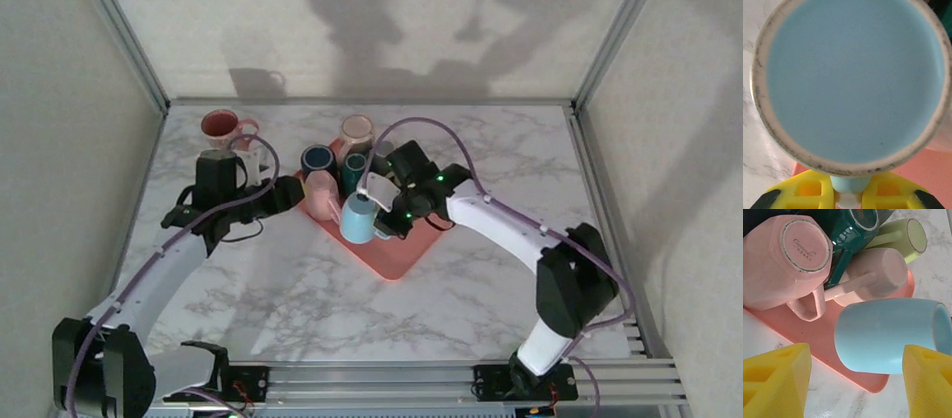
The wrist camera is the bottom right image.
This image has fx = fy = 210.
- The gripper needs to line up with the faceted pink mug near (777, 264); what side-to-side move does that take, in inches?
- Close to 2.5 in to the left.
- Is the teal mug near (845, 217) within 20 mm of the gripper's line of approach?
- No
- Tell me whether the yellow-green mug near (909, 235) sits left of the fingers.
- No
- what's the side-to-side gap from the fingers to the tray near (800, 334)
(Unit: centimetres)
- Approximately 7.6 cm to the left.
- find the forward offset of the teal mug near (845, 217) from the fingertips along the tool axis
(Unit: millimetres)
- 158 mm from the fingertips.
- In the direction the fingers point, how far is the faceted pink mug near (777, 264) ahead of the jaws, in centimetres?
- About 7.8 cm along the axis.
